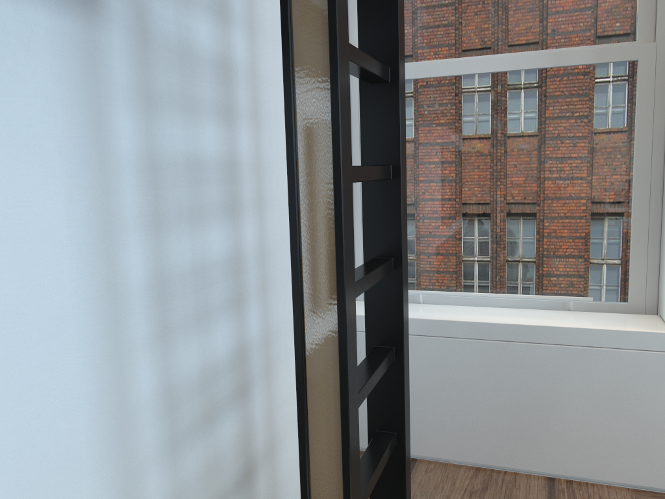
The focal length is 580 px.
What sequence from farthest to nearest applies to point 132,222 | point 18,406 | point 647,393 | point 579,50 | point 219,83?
point 579,50
point 647,393
point 219,83
point 132,222
point 18,406

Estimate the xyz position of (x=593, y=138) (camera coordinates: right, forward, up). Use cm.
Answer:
(117, 257, 50)

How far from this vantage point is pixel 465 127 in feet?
9.01

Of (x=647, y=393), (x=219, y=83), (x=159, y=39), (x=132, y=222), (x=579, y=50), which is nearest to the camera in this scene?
(x=132, y=222)

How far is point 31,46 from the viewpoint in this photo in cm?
108

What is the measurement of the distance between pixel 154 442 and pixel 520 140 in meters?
2.05

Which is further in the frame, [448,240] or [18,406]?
[448,240]

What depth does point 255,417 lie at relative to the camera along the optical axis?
6.49ft

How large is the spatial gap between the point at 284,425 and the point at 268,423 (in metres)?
0.14

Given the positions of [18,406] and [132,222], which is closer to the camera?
[18,406]

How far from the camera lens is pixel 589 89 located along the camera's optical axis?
255cm

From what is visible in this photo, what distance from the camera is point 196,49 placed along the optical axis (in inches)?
63.1

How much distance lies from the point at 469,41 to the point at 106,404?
2.27m

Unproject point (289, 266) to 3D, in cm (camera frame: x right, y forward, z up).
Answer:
(-17, 223, -6)

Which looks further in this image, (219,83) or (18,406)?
(219,83)

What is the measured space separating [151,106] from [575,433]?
213cm

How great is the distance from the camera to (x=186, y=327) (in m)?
1.58

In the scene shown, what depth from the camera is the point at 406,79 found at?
2809 millimetres

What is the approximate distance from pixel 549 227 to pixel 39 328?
224 centimetres

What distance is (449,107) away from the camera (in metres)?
2.76

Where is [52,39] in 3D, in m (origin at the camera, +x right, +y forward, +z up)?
(-0.55, 1.13, 0.41)

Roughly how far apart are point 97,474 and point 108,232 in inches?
21.0

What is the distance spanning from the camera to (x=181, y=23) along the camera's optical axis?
1.53m
